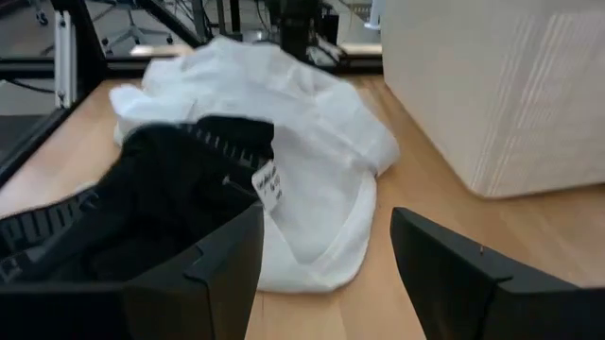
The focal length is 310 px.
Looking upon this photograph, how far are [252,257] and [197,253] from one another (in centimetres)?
2.1

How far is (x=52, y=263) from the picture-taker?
7.98 inches

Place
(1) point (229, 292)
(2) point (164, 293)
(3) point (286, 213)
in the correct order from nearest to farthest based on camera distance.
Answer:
(2) point (164, 293) → (1) point (229, 292) → (3) point (286, 213)

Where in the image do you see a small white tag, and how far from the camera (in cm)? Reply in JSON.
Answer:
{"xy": [269, 181], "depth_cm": 27.6}

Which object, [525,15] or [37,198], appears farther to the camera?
[37,198]

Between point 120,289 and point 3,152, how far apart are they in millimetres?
507

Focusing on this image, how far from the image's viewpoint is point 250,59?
0.405 meters

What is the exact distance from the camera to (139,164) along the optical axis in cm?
22.7

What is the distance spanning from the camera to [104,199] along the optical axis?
0.720 feet

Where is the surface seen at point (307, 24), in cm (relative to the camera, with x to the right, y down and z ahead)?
(0.6, -25.5, 53.1)

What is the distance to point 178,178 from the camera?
9.08 inches

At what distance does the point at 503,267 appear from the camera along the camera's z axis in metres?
0.065

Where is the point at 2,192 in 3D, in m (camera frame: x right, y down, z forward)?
(-0.331, 0.023, 0.335)

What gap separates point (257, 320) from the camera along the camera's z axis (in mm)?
240

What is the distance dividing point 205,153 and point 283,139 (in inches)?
3.50

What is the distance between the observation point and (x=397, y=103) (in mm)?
513

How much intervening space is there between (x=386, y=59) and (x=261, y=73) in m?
0.245

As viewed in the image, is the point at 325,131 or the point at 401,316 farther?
the point at 325,131
